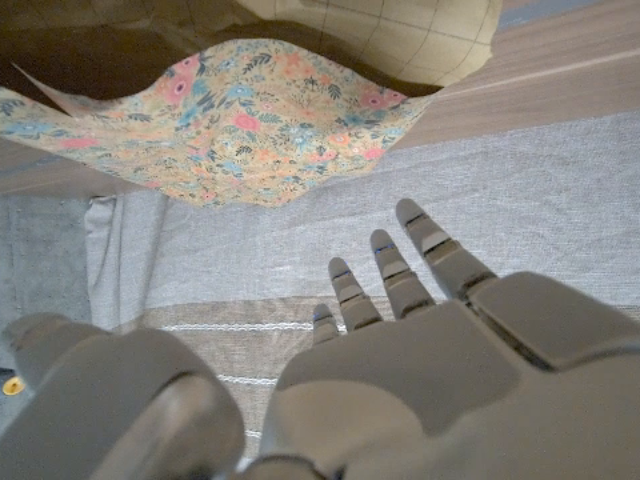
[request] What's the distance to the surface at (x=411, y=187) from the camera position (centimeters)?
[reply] The camera is 47.8 centimeters from the surface at (x=411, y=187).
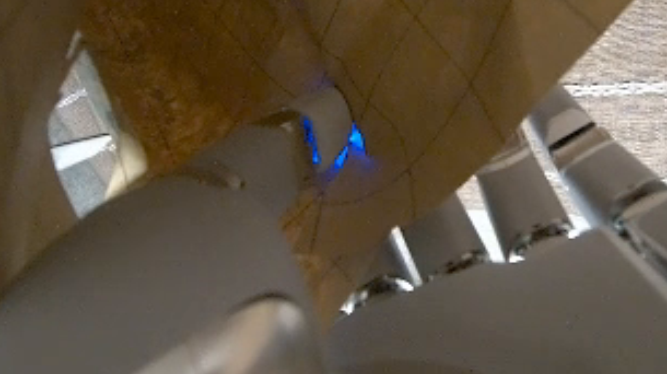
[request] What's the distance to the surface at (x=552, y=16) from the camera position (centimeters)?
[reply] The camera is 9.9 centimeters from the surface at (x=552, y=16).
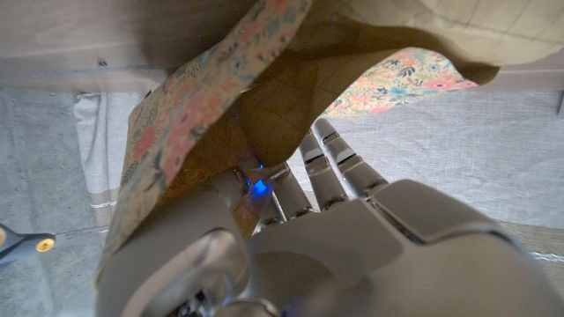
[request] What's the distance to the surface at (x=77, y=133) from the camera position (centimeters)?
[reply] The camera is 73.6 centimeters from the surface at (x=77, y=133).
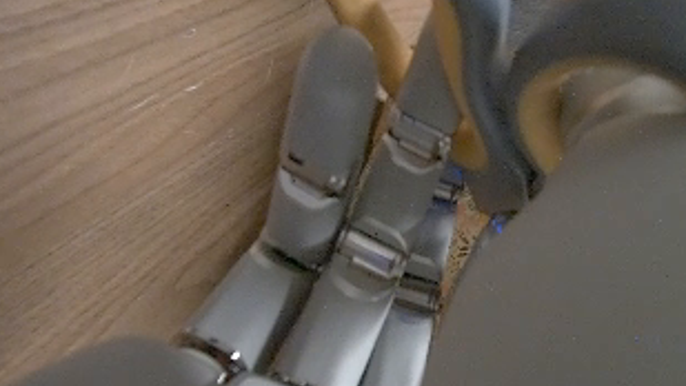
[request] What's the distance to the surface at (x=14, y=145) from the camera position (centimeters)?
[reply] The camera is 22.4 centimeters from the surface at (x=14, y=145).
